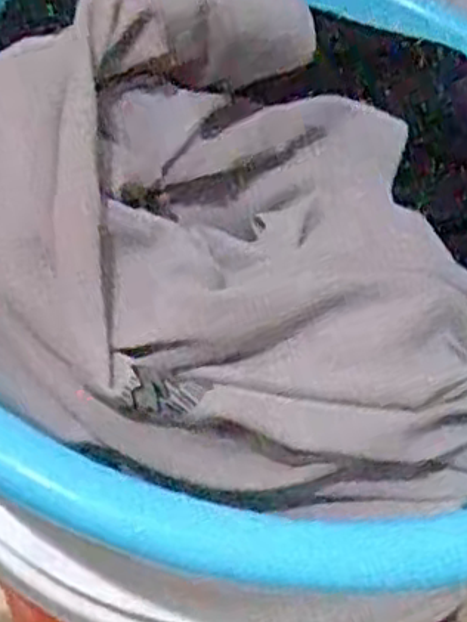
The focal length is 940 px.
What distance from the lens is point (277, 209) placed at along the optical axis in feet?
1.074

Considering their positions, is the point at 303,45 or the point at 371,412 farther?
the point at 303,45

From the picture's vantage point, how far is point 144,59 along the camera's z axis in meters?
0.291

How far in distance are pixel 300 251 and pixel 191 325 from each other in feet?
0.183

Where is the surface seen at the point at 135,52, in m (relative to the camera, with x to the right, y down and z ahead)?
(-0.029, -0.076, 0.287)

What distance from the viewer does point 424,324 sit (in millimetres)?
301

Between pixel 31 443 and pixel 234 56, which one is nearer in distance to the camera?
pixel 31 443

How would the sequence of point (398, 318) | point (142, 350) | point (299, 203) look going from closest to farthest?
point (142, 350) → point (398, 318) → point (299, 203)

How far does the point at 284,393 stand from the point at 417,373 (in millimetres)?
43

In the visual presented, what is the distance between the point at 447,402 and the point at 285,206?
0.089 meters

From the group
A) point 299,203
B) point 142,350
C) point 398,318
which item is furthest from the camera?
point 299,203

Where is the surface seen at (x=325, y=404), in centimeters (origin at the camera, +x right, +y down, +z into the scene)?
(2.7, 2.7, 27.5)

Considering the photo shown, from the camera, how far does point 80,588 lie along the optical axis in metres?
0.356

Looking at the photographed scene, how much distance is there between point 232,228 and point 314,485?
89 mm

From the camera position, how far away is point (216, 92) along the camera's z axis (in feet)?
1.041

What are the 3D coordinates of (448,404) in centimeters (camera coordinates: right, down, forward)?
(6.6, 2.9, 29.2)

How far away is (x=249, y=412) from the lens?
0.261 m

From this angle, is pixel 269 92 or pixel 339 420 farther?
pixel 269 92

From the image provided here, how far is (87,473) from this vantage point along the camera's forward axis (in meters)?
0.263

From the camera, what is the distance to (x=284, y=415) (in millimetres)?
269

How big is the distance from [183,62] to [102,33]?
0.033 metres

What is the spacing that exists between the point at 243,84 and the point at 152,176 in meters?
0.052

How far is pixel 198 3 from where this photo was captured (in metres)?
0.297
